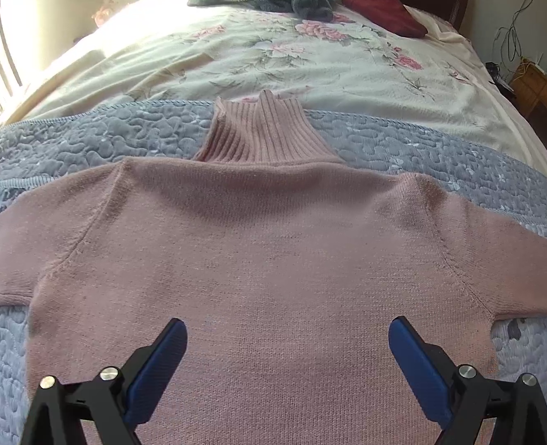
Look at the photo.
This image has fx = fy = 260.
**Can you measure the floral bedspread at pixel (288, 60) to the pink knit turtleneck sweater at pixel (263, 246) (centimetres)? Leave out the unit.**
42.5

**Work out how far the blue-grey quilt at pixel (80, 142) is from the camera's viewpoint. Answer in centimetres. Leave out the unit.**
27.0

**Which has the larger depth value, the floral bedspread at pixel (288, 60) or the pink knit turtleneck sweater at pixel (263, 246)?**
floral bedspread

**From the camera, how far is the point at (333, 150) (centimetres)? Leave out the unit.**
29.3

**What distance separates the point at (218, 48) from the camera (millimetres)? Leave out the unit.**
446

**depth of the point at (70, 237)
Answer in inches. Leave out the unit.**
8.0

